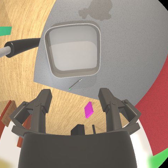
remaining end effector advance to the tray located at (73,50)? Close to 26.4 centimeters.
